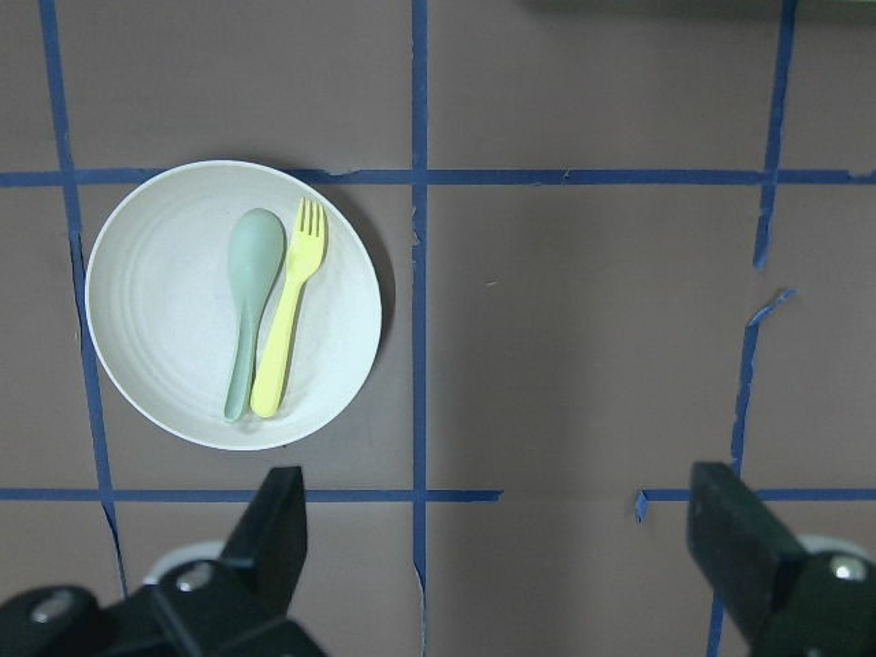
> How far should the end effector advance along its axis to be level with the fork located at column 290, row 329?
approx. 286 millimeters
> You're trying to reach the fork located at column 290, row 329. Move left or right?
left
